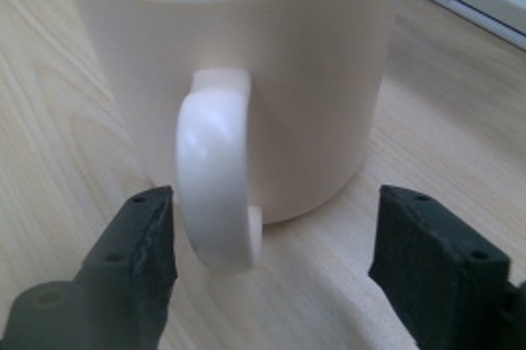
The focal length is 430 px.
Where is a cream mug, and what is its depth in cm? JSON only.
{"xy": [239, 40], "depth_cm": 8.9}
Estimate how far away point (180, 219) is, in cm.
14.5
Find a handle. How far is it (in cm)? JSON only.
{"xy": [221, 219], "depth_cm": 8.2}
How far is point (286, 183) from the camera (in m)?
0.128
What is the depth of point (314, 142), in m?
0.118
